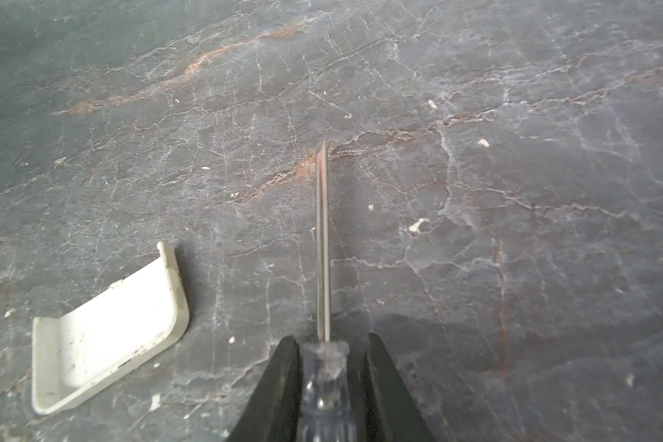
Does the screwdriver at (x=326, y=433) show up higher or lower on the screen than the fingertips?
lower
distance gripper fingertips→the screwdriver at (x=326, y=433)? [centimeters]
3.1 cm
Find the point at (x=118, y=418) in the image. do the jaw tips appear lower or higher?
higher
